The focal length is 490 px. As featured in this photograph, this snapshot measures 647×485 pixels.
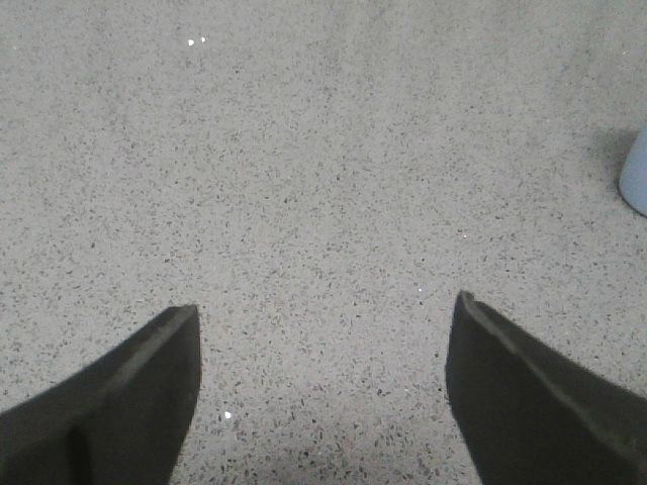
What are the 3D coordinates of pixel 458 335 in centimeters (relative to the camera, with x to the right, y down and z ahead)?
(3.0, 2.6, 11.0)

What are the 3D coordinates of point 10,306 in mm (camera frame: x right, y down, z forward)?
(-181, 50, 289)

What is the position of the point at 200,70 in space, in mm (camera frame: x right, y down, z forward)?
(-107, -130, 432)

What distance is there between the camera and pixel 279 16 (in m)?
0.49

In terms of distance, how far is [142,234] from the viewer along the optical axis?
0.33 metres

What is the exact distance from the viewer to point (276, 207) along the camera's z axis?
34.5 centimetres

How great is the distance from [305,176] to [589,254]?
0.20 meters

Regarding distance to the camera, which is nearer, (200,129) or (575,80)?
(200,129)

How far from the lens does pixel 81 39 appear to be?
1.461ft

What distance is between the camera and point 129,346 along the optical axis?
0.09 metres

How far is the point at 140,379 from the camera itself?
84 millimetres

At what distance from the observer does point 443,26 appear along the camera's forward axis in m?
0.50

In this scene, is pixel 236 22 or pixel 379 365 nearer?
pixel 379 365

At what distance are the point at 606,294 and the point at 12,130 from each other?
432mm

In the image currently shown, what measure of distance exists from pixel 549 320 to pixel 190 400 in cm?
26.0

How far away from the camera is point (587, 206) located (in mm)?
365

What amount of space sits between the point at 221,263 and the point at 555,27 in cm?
42.2

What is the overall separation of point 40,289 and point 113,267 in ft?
0.14

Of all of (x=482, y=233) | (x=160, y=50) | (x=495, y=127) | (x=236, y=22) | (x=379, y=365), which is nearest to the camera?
(x=379, y=365)

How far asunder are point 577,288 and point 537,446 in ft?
0.90

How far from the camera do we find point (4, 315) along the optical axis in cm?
28.5

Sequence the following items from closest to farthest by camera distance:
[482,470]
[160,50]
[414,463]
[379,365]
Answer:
[482,470], [414,463], [379,365], [160,50]
